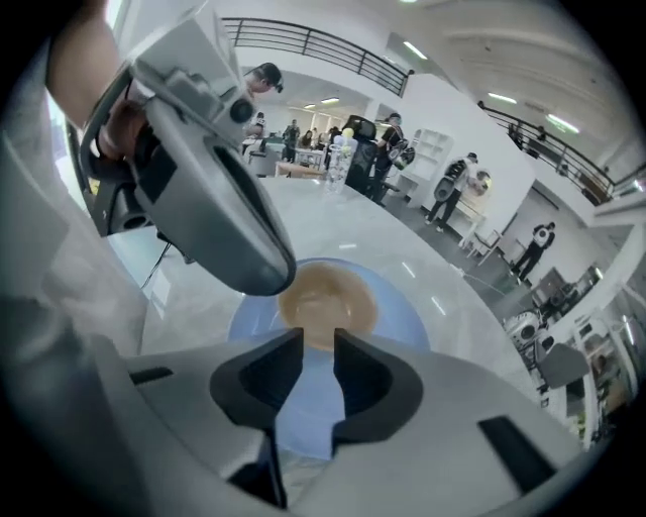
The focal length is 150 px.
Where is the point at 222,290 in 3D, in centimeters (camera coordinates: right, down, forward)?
(-14.9, 5.5, 20.4)

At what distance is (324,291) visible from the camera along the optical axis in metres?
0.212

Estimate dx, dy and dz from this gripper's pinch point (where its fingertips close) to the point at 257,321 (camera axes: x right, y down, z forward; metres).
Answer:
(-0.070, 0.029, 0.062)

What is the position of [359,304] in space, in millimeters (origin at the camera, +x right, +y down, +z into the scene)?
(50, 65, 186)

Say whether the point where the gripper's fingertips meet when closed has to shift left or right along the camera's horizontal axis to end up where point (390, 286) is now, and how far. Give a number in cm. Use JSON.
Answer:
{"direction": "right", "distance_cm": 11.6}

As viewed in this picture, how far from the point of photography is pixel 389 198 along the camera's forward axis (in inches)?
138.36

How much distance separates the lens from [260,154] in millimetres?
1031

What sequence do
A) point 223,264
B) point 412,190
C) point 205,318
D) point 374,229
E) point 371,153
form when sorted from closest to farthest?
point 223,264 < point 205,318 < point 374,229 < point 371,153 < point 412,190

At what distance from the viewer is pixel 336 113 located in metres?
4.189

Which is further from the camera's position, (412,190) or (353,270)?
(412,190)

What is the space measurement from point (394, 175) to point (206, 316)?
4.540m

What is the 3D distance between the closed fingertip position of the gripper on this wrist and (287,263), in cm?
5.4

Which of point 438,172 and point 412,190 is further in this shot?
point 412,190

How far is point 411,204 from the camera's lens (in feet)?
11.197

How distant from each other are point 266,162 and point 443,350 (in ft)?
4.902

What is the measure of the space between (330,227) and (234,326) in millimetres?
311

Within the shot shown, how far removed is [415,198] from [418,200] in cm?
13.7

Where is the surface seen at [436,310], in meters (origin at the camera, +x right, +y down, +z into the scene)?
(0.227, 0.112, 0.248)

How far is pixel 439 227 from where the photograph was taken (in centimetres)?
265.8

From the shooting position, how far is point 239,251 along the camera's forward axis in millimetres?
68

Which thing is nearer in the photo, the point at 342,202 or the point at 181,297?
the point at 181,297

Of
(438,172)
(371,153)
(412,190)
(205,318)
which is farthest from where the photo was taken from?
(412,190)

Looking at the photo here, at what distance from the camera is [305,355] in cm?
16.1

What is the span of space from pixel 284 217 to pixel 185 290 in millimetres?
276

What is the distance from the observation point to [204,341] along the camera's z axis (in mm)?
145

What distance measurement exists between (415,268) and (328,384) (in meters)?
0.313

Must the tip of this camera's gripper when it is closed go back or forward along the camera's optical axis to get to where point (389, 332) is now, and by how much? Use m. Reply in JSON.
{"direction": "forward", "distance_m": 0.089}
